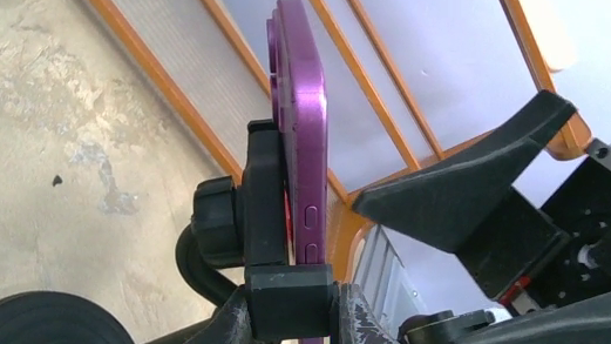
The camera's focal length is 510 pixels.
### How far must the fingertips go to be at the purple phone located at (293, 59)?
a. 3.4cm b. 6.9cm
b

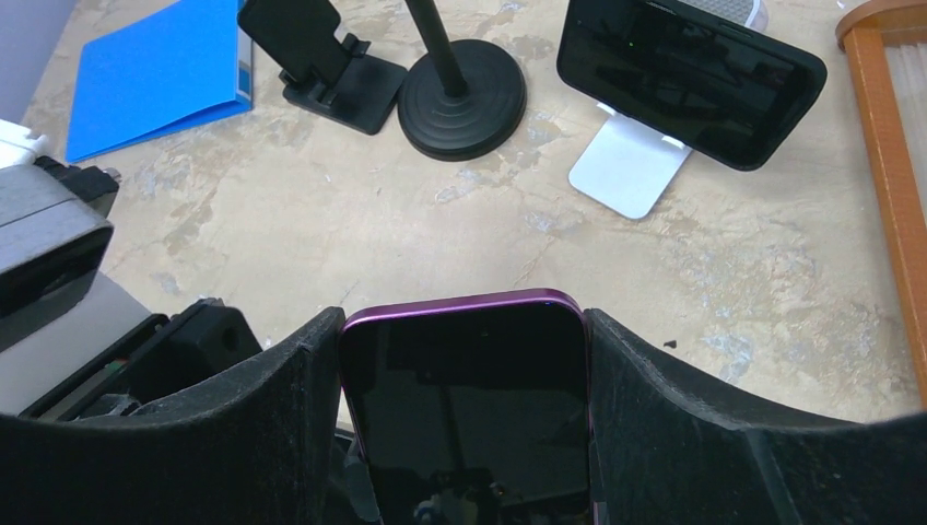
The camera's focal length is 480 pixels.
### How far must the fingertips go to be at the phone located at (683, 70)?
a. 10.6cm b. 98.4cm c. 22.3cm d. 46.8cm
c

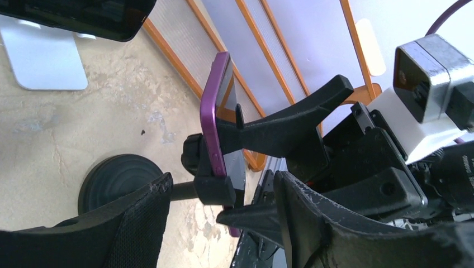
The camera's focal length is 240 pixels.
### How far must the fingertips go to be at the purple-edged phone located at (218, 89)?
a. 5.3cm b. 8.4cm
a

